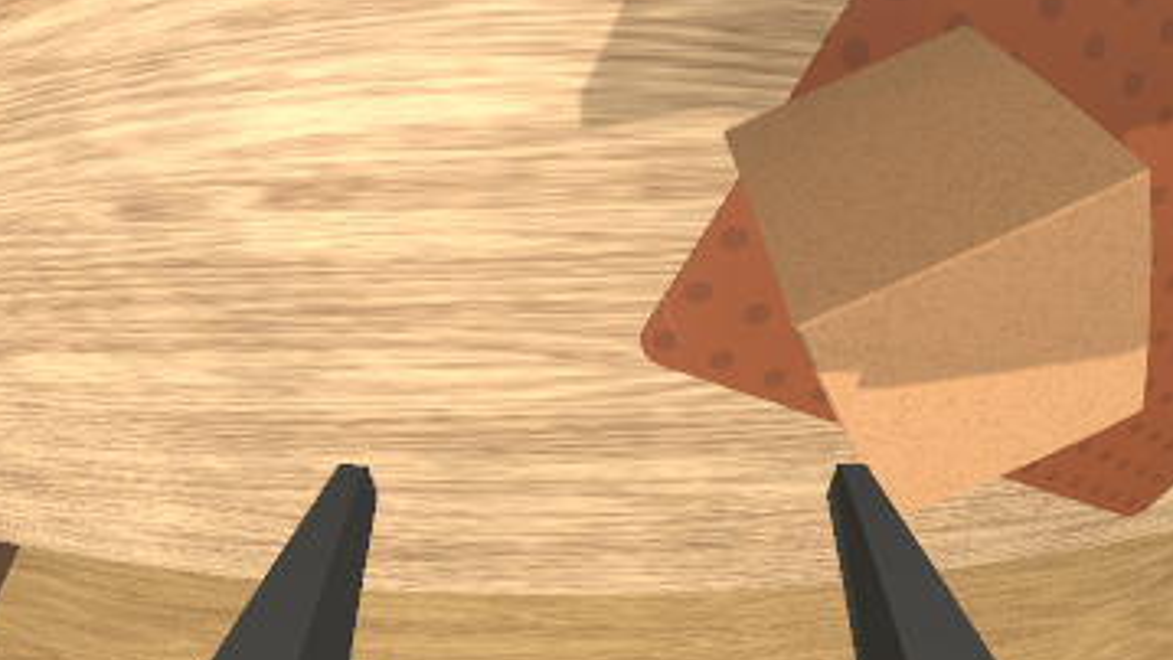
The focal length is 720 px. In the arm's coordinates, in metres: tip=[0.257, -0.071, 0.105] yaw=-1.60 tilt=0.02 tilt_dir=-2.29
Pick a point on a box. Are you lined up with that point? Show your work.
Box: at (955, 263)
Going straight down, the gripper lands at: (595, 179)
Error right in the picture ≈ 0.060 m
Error up in the picture ≈ 0.029 m (measured in the arm's xy plane; from this camera angle, the point appears below the landing spot)
Picture right, in the arm's axes = (cos(yaw), sin(yaw)) = (cos(-1.60), sin(-1.60)) = (-0.029, -1.000)
Picture up, in the arm's axes = (-sin(yaw), cos(yaw)) = (1.000, -0.029)
Move = error right × picture right + error up × picture up = 0.060 × (-0.029, -1.000) + 0.029 × (1.000, -0.029) = (0.027, -0.061) m
New position = tip + move = (0.257, -0.071) + (0.027, -0.061) = (0.284, -0.132) m
Distance to move = √(0.027² + (-0.061)²) = 0.067 m
Lined up (within 0.02 m)? 0.067 ≥ 0.02, so no
